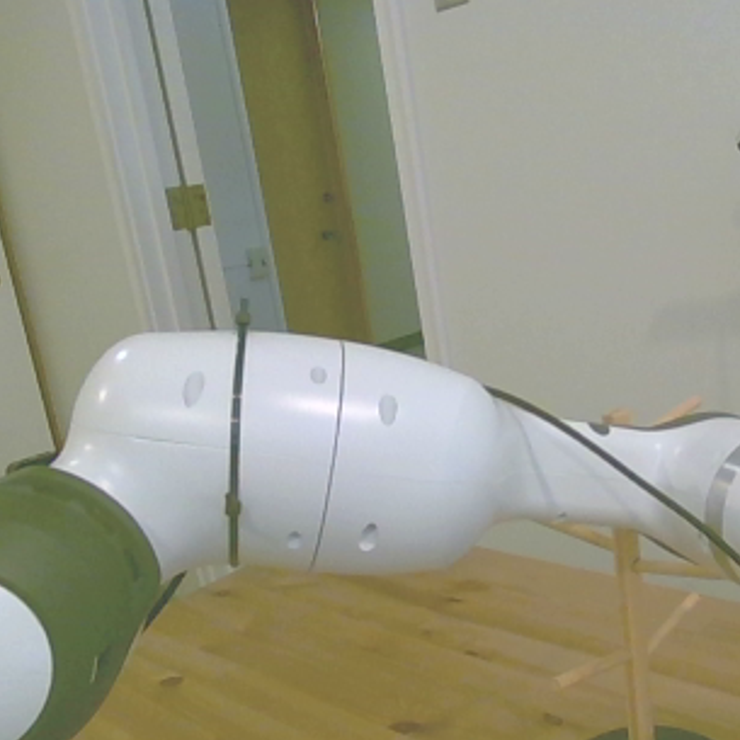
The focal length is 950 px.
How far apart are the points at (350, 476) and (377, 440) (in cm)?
1.9
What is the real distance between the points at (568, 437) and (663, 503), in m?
0.071
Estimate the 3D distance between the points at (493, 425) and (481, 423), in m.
0.013
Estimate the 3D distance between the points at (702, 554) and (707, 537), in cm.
2.1
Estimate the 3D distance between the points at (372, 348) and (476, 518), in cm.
9.0
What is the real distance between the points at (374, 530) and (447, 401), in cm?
6.4
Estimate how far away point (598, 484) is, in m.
0.562
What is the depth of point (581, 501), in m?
0.558
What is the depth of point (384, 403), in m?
0.404
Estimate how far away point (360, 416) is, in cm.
39.8
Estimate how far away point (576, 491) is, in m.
0.556
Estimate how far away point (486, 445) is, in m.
0.431
